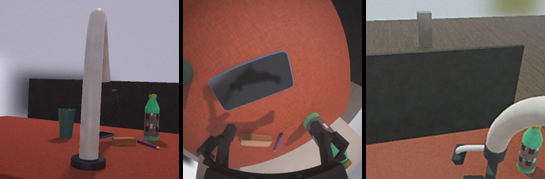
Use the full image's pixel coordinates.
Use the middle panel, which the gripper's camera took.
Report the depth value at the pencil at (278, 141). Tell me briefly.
Maybe 22.7cm.
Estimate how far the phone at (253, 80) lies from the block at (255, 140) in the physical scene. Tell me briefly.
14.9cm
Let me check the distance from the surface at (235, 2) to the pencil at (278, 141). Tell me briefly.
Roughly 35.1cm in a straight line.
